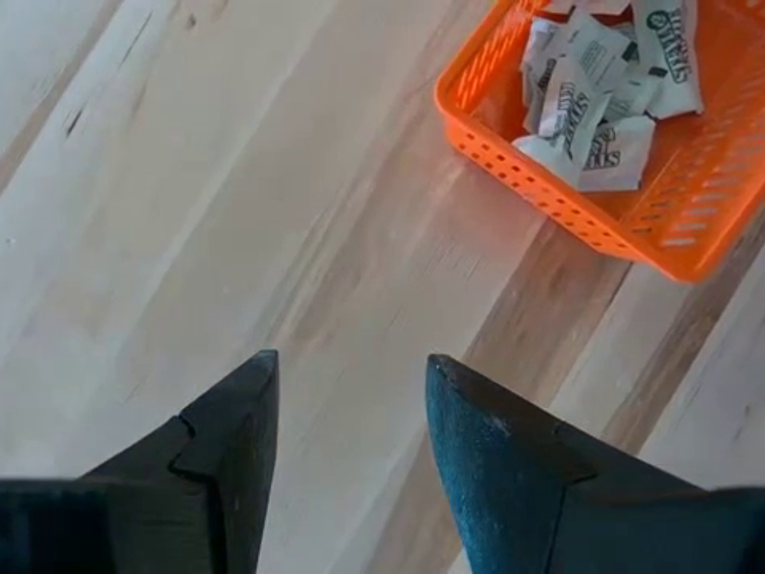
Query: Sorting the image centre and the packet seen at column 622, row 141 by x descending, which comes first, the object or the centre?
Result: The object
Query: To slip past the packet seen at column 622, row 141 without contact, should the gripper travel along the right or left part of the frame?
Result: Left
